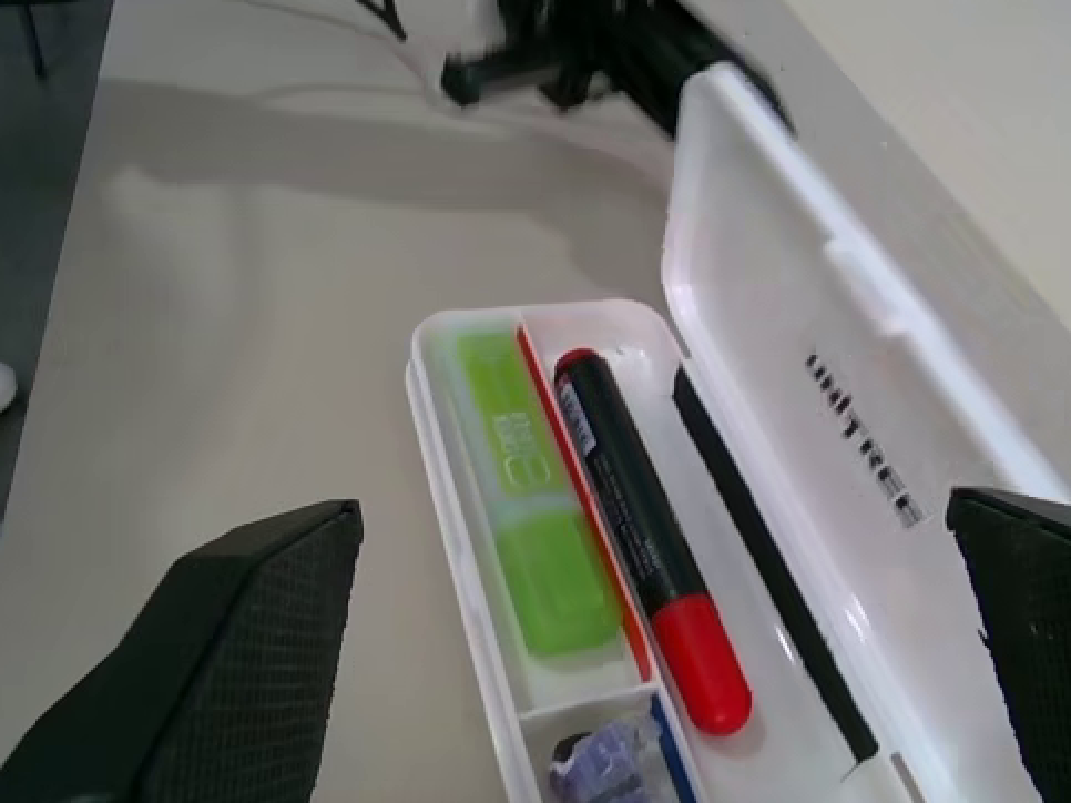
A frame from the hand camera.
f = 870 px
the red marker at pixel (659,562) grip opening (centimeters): 1.7
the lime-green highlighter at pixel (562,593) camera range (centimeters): 23.7
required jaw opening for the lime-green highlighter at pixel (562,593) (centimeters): 2.5
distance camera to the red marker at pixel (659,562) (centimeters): 23.9
